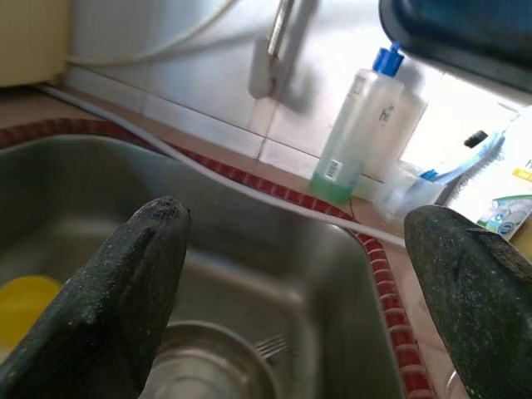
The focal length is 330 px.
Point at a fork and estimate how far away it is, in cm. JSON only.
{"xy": [266, 344], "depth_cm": 40.7}
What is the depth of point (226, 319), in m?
0.421
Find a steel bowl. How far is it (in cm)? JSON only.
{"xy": [212, 366], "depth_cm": 36.5}
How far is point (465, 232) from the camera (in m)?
0.077
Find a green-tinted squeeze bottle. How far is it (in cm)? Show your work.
Location: (353, 137)
Edges: (326, 199), (397, 43)
Apparent span = √((397 − 326)² + (199 − 43)²) = 171 px
True span ≈ 21.4 cm
Distance = focal length × true span ÷ apparent span = 330 × 21.4 ÷ 171 = 41.3 cm
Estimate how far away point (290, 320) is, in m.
0.440
